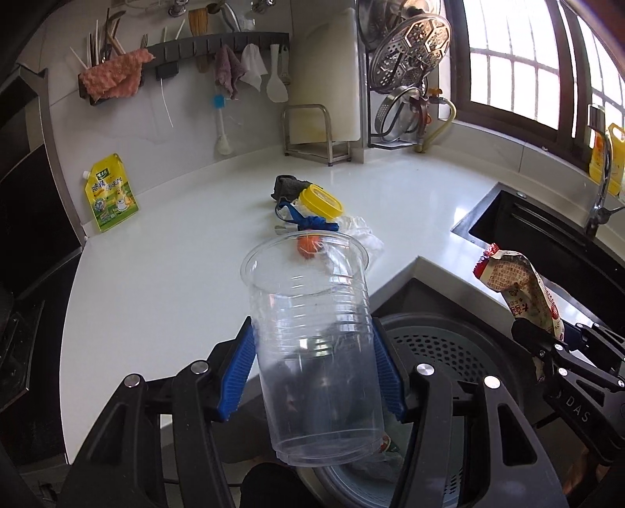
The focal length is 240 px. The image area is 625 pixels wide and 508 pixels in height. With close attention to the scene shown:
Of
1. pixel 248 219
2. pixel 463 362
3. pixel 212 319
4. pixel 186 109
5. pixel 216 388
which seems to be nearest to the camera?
pixel 216 388

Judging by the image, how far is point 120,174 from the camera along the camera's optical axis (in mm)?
438

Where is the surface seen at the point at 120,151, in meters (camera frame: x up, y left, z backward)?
(0.283, 0.493, -0.416)

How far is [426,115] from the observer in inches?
19.34

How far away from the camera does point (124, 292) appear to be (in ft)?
0.864

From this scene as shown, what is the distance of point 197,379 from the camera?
0.226 feet

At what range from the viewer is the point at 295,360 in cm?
9.5

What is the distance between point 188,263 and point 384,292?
0.853 feet

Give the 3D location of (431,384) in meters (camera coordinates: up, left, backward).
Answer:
(-0.041, -0.040, -0.065)

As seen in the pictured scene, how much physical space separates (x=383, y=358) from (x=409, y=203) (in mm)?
378

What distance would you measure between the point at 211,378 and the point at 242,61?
0.681m

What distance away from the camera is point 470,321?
263 mm

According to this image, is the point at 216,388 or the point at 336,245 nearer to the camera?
the point at 216,388

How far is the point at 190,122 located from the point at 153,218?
28.6 centimetres

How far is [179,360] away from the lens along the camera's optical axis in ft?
0.615

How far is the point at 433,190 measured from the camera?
1.497 feet

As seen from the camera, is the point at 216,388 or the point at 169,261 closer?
the point at 216,388

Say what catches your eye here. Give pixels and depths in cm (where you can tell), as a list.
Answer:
- yellow-lidded container [320, 201]: 32.0 cm
- yellow pouch [111, 193]: 43.2 cm
- white counter [175, 273]: 28.9 cm
- clear plastic cup [312, 344]
- grey perforated trash bin [441, 347]: 30.3 cm
- dark cloth [287, 185]: 39.4 cm
